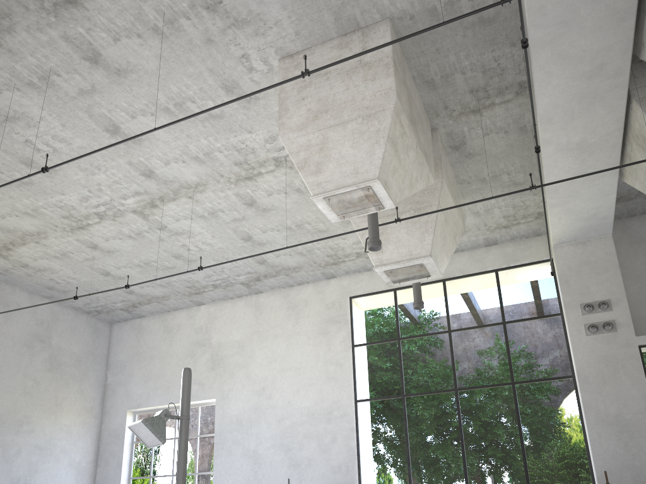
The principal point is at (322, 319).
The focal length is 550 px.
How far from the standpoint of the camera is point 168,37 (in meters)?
8.76

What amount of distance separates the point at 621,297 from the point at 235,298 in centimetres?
1170

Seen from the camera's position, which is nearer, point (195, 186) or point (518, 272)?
point (195, 186)

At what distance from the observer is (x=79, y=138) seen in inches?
433

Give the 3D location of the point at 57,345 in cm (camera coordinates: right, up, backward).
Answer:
(-894, -90, -1863)

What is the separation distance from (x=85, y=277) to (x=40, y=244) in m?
2.26

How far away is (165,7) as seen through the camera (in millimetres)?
8257

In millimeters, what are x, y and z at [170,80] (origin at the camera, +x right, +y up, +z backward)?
(-2646, 4138, -9624)

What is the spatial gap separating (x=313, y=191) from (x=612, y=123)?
5.82m

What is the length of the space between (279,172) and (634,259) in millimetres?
9366

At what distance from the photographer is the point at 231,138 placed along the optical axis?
11.1 m

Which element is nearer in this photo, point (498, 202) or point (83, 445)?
point (498, 202)

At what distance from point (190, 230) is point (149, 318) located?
6.92m

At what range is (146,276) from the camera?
56.5 feet

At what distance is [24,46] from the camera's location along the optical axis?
348 inches

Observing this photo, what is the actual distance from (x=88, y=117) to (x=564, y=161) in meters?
9.22

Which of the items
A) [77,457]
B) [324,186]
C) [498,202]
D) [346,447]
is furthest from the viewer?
[77,457]

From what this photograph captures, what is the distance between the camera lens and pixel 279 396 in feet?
56.6

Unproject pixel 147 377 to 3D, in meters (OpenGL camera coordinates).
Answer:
(-6.23, -2.07, -19.65)

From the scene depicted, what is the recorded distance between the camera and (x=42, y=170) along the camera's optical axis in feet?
27.5

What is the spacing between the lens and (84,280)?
17327mm

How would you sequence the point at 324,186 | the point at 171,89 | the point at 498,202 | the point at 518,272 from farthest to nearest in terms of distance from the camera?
the point at 518,272 → the point at 498,202 → the point at 171,89 → the point at 324,186

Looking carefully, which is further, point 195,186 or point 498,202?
point 498,202
